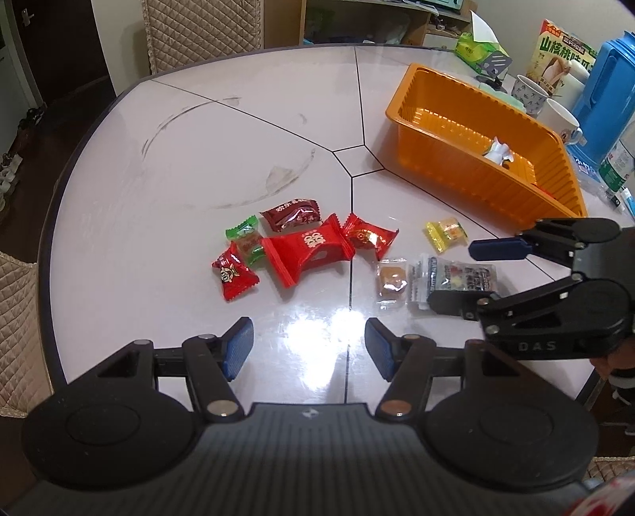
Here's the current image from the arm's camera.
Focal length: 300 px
Question: Is the orange tray at (468, 175) more distant from the camera than 0.6 m?
A) No B) Yes
Answer: A

Question: How far from the camera would you say the green candy at (246, 238) is?
A) 0.149 m B) 0.238 m
Answer: B

Question: Which is further into the scene, the tissue box at (476, 48) or the large red packet at (306, 252)?
A) the tissue box B) the large red packet
Answer: A

